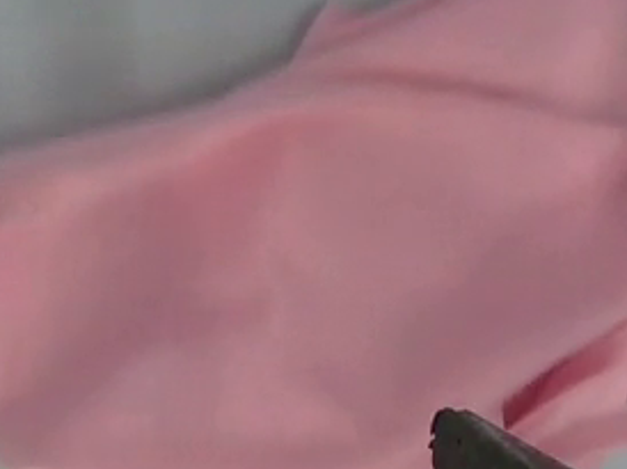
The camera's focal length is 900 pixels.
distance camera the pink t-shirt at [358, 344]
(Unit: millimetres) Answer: About 294 mm.
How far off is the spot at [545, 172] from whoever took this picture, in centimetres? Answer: About 31.8 cm.
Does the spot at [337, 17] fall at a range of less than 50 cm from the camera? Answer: Yes.
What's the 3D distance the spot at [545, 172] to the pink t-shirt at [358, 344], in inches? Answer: About 3.4 in.
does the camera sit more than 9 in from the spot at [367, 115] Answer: Yes.
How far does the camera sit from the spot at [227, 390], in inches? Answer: About 10.6 in.
